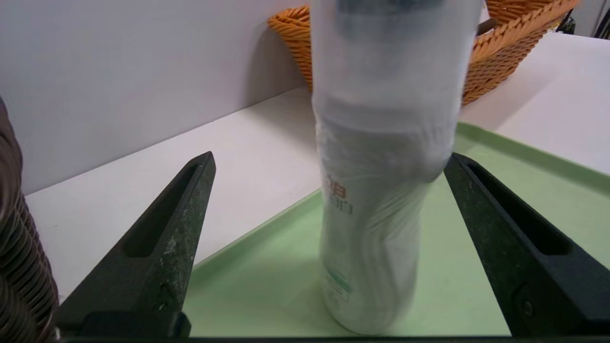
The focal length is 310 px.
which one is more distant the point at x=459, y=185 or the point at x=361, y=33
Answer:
point at x=459, y=185
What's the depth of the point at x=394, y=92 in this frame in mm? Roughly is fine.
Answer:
69
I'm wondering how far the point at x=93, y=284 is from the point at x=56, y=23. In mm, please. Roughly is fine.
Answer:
228
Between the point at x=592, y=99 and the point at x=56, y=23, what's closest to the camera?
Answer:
point at x=56, y=23
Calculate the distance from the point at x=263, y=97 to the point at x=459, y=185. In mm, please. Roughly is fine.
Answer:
278
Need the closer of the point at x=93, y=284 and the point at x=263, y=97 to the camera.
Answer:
point at x=93, y=284
